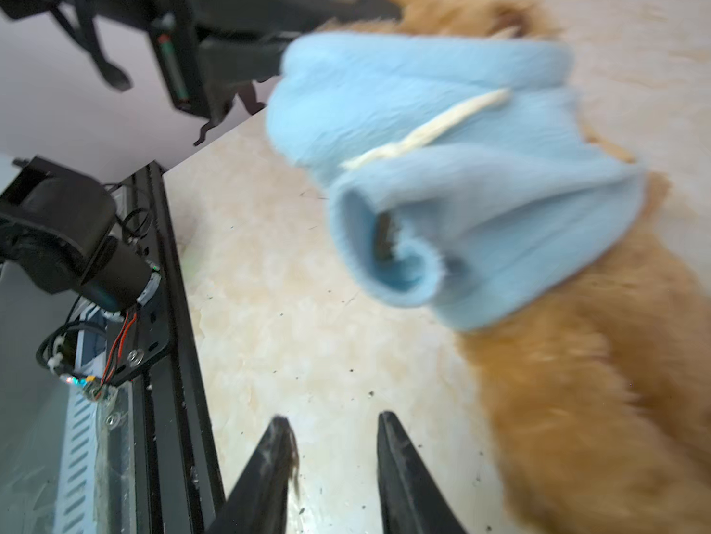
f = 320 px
Operator: If the gripper stays put, does the teddy bear @ (506, 171) need to shift left to align with it?
Robot: yes
Operator: If the gripper stays perfectly still, does the cream drawstring @ (465, 109) have to move to the right to line up with it?
Robot: no
